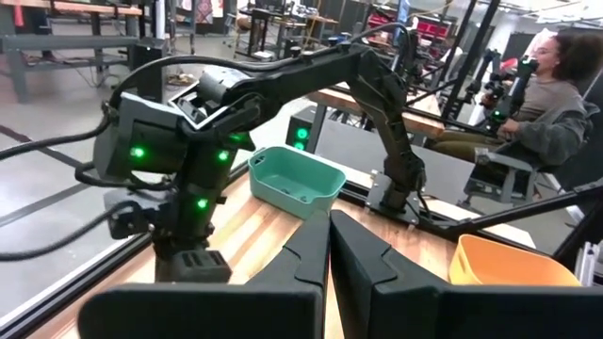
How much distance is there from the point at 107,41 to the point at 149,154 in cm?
370.6

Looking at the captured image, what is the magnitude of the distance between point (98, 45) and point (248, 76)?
3644 millimetres

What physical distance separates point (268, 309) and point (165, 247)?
333 mm

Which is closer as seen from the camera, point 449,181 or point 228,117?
point 228,117

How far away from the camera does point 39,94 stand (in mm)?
2886

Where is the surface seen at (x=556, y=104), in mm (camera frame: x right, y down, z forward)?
(1452, -385, 1730)

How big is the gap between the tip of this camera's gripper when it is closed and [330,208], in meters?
0.549

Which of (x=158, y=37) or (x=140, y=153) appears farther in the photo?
(x=158, y=37)

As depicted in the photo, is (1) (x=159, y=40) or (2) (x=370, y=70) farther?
(1) (x=159, y=40)

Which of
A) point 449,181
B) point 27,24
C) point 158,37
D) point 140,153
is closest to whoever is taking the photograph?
point 140,153

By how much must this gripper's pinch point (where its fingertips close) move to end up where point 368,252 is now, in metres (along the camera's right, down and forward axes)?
(0.005, 0.000, -0.039)

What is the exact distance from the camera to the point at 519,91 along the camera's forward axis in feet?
5.318

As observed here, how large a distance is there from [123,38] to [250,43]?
8.815ft

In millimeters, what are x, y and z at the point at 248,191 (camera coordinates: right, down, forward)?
(-127, 45, 701)

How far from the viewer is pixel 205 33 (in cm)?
583.0

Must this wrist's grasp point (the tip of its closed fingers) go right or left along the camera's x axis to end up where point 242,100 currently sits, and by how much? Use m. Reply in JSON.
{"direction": "left", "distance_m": 0.070}

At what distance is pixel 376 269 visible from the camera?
0.207 feet

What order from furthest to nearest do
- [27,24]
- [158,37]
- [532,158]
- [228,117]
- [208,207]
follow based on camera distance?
[158,37] > [27,24] > [532,158] > [208,207] > [228,117]

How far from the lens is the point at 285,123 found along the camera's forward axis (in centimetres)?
358.1

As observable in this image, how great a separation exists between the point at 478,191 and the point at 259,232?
1754mm

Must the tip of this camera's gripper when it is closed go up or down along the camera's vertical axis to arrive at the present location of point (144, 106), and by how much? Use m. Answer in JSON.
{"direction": "up", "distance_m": 0.076}

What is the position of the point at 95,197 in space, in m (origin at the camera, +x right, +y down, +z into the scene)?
(-1.257, 0.153, 1.829)

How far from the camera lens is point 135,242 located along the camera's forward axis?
486 mm

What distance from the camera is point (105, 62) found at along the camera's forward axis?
332.8 cm

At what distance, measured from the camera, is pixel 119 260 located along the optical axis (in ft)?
1.479

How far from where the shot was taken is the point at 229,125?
295 millimetres

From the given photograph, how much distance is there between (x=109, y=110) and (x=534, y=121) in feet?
7.031
